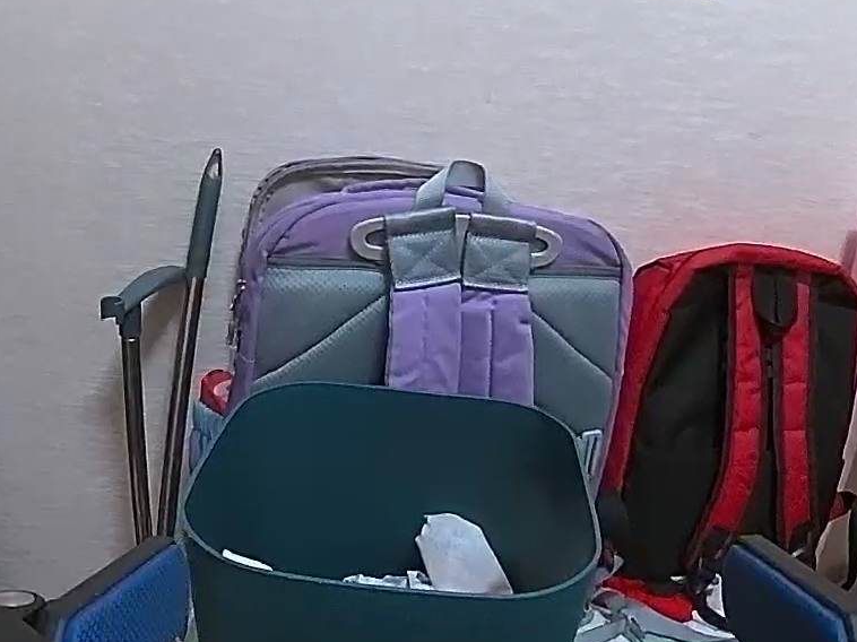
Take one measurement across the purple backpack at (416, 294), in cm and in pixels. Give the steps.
Physical size ≈ 30.1 cm
Opposite edges: (240, 262), (624, 333)
Size in pixels = sqrt((624 - 240)^2 + (333 - 262)^2) = 391 px
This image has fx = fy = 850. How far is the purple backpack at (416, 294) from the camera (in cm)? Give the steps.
Distance from the camera = focal length * physical size / size in pixels = 850 * 30.1 / 391 = 65.4 cm
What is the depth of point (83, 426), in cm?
83.0
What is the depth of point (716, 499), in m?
0.803
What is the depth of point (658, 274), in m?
0.807
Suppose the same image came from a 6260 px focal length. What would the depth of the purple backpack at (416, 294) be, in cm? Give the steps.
Distance from the camera = focal length * physical size / size in pixels = 6260 * 30.1 / 391 = 481.9 cm
